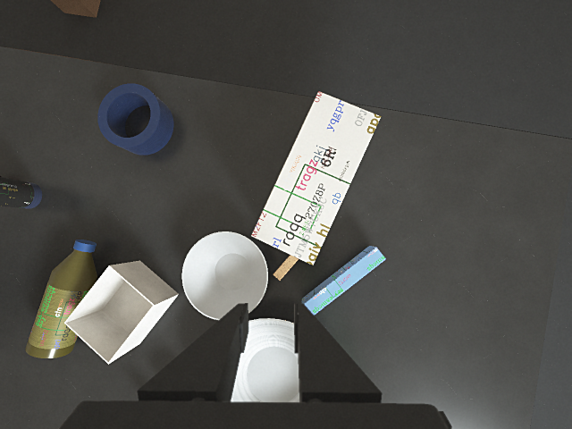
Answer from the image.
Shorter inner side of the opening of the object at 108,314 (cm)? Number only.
8.8
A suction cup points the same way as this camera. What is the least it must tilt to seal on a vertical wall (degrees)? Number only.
84
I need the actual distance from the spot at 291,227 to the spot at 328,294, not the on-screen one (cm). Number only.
14.4
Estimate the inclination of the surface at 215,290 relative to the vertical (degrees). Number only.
46
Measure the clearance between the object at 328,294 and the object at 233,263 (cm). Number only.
5.7
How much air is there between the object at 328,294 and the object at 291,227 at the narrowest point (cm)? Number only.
4.4
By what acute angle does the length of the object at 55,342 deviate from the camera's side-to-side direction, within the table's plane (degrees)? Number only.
73
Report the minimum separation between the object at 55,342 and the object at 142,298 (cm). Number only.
1.2
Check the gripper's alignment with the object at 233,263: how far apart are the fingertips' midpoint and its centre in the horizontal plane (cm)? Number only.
11.1
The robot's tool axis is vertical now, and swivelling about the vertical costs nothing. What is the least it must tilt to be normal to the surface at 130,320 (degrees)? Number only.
0
